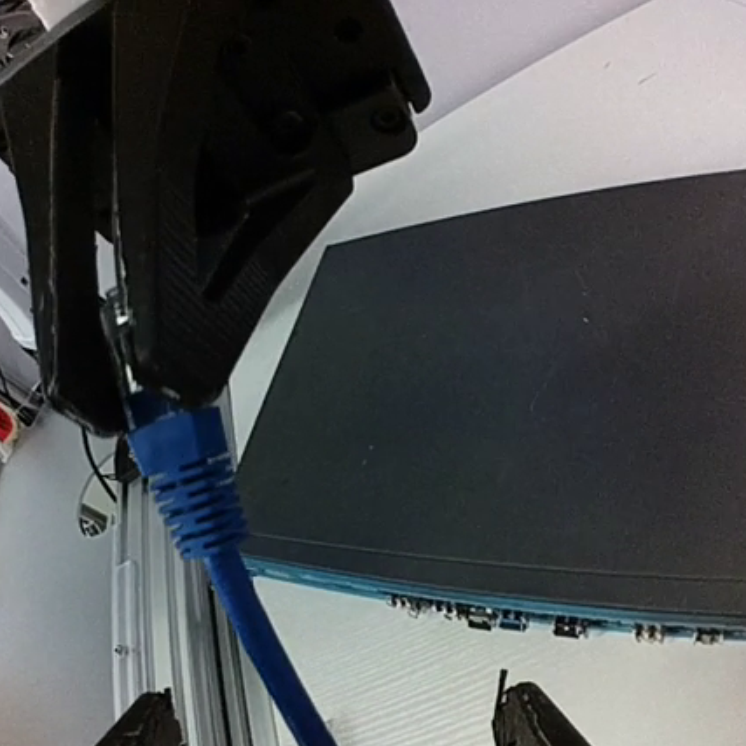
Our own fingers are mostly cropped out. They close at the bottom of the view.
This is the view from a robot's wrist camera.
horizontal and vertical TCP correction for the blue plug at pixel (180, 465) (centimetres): 2.2 left, 4.4 up
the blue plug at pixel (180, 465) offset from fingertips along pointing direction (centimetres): 1.3
